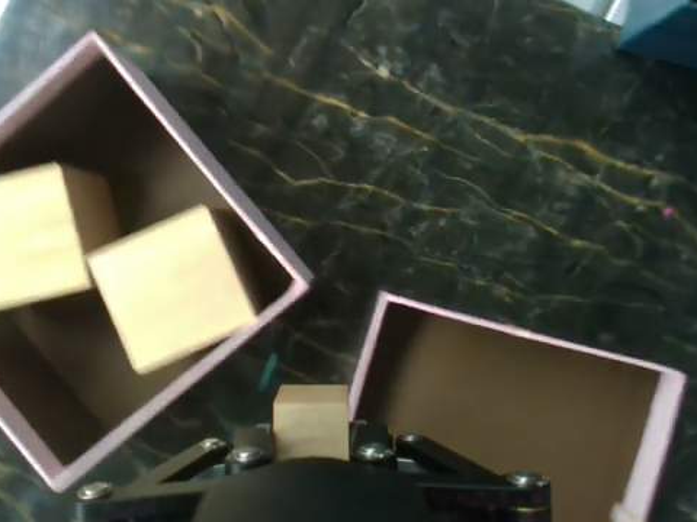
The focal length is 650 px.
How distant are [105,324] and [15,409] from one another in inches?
2.80

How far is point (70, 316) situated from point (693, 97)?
1.167 feet

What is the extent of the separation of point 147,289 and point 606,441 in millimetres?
254

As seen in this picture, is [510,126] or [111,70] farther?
[510,126]

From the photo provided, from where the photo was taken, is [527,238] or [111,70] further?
[527,238]

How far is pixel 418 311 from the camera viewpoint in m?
0.36

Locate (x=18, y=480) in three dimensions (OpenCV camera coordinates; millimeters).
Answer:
(-184, 122, 360)

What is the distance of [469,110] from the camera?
0.35 meters

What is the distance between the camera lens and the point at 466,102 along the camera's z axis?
355mm

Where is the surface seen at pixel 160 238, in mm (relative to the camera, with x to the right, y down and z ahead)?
(-86, -10, 297)

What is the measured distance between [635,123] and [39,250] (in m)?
0.31

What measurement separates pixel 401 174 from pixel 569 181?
90 millimetres

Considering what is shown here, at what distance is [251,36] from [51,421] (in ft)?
0.73

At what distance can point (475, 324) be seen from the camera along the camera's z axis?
0.33 metres

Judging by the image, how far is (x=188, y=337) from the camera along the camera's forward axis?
0.968 feet

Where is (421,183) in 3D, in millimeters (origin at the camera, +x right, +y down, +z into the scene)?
(40, -42, 357)

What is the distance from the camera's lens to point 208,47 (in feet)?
1.16

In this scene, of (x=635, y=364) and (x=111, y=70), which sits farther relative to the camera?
(x=635, y=364)

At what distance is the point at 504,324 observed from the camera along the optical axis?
1.186 ft

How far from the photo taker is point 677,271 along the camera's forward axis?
362mm

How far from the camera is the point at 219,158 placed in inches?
13.98
